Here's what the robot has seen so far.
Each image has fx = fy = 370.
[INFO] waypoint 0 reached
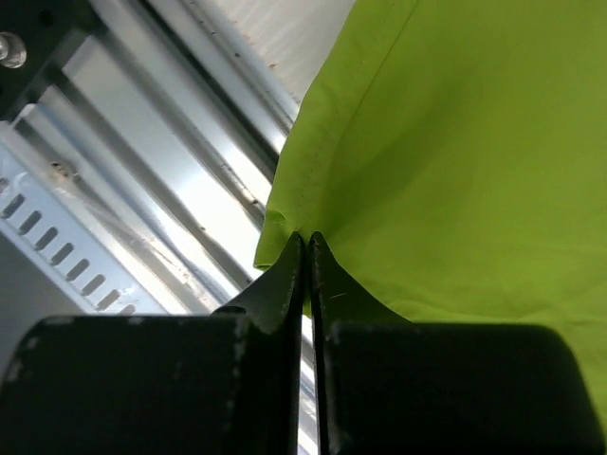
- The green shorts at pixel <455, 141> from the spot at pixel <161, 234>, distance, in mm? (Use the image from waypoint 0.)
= 153
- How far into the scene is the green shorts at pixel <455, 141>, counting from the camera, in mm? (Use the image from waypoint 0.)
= 173
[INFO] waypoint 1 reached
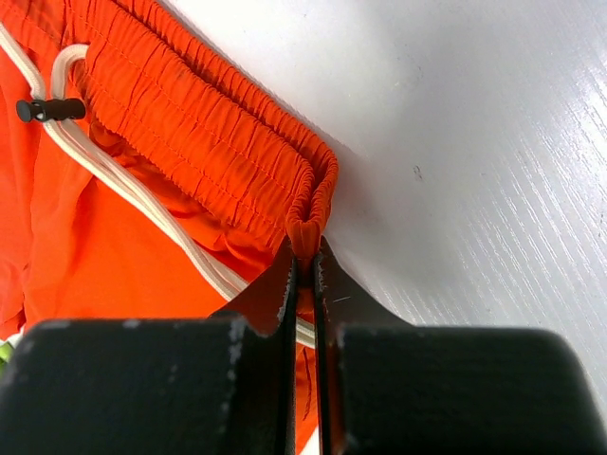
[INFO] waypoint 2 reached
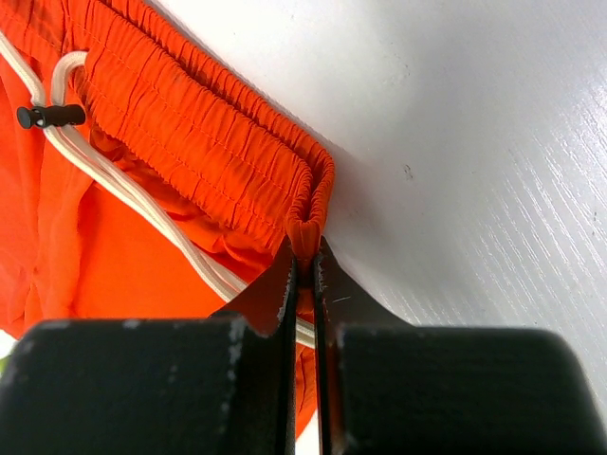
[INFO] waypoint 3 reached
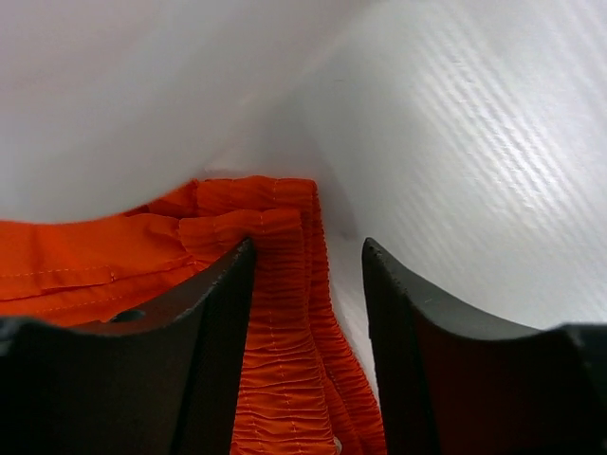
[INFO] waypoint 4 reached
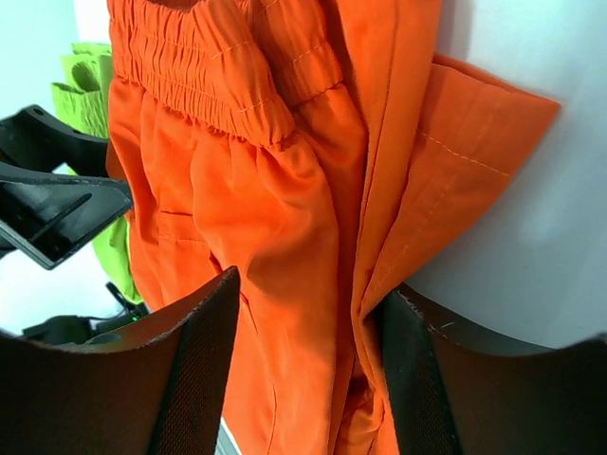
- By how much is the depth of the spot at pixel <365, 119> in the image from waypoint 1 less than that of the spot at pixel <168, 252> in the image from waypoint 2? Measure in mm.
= 67
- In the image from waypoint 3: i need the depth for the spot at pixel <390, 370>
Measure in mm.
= 109
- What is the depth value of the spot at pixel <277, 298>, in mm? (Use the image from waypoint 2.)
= 90
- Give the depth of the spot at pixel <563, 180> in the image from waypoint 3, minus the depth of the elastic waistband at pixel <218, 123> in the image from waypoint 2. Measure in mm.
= -24
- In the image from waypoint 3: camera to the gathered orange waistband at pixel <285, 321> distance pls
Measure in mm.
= 171
